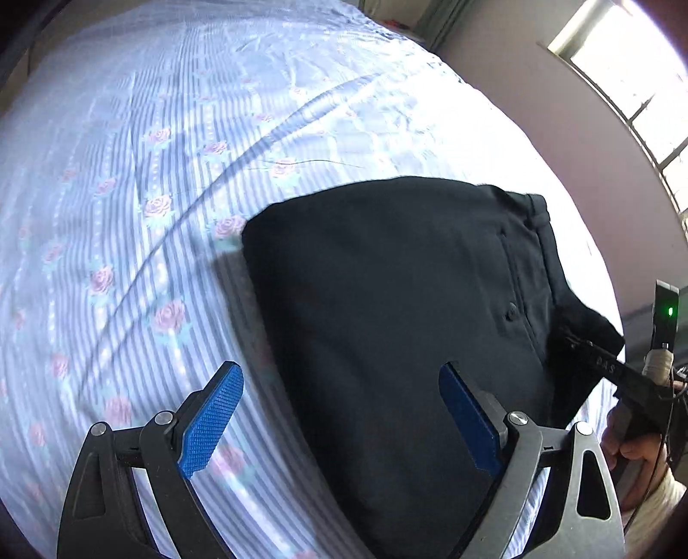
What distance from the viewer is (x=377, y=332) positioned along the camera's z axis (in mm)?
131

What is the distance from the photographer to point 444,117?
0.284 metres

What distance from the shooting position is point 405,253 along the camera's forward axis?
15.2 cm

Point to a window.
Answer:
(623, 72)

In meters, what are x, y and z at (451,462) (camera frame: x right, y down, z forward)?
(0.063, 0.098, 0.117)

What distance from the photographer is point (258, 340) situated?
0.402 feet

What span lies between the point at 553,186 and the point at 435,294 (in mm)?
465

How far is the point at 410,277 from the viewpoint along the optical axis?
14.8cm

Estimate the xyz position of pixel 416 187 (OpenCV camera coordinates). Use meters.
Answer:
(0.052, -0.071, 0.165)

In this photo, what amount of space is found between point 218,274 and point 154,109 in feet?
0.613

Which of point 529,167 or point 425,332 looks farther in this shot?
point 529,167

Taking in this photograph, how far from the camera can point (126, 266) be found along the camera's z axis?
0.107 m

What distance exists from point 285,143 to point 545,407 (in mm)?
301

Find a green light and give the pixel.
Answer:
[670,310]

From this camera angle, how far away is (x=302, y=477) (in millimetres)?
104

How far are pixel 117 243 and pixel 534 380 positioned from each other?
305 mm

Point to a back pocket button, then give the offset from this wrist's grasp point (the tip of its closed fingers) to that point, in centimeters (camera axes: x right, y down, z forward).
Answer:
(511,311), offset (13.3, -1.9, 4.2)

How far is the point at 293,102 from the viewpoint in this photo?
0.641 feet

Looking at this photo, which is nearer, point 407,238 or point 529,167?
point 407,238

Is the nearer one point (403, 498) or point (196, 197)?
point (403, 498)

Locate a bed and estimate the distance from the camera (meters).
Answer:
(128, 214), 0.116 meters

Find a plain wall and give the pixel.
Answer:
(537, 112)
